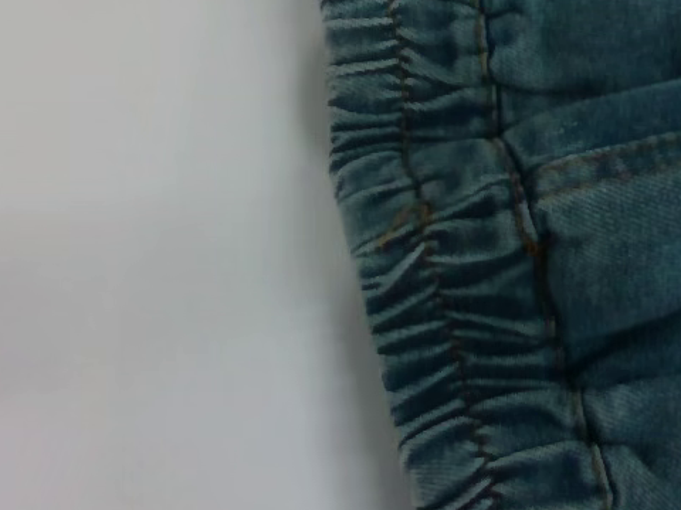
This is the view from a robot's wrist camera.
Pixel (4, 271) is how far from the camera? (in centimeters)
22.8
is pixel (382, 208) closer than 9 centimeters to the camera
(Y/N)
N.
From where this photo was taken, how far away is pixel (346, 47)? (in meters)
0.222
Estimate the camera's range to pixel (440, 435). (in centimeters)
19.4
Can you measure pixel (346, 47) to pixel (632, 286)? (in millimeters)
93
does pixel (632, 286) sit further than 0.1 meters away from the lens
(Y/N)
Y.
